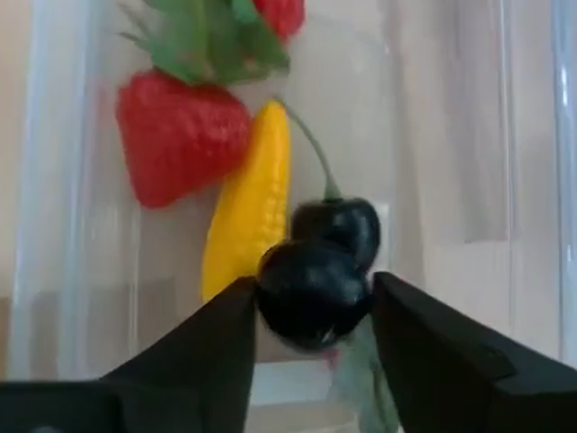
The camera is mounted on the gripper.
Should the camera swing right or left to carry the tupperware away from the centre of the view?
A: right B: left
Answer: B
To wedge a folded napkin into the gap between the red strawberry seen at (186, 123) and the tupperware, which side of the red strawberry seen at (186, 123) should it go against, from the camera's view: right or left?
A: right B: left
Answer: A
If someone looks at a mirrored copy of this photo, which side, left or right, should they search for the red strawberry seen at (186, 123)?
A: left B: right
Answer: B
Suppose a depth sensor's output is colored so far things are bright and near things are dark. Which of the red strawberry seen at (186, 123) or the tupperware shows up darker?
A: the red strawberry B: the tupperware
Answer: A
